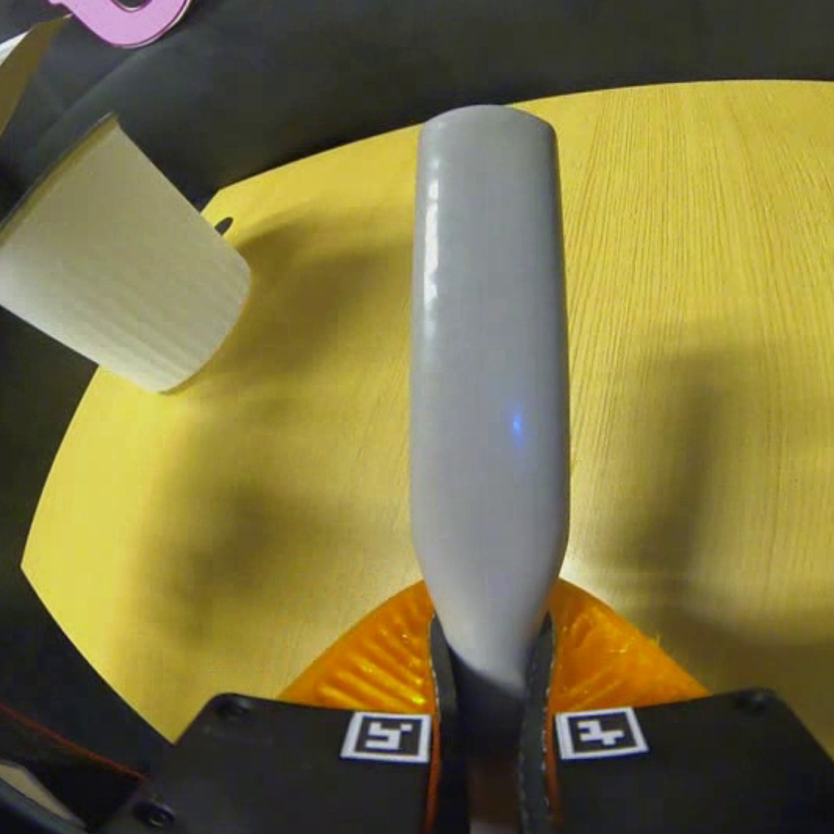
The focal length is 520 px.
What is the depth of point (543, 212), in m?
0.101
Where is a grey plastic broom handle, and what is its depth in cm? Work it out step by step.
Position in the image: (490, 362)
Edges: (409, 402), (567, 402)
Apparent size = 567 − 409 = 158 px
Physical size ≈ 3.1 cm
Distance = focal length × physical size / apparent size = 520 × 3.1 / 158 = 10.2 cm
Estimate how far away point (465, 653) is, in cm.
10.0
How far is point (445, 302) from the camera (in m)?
0.099
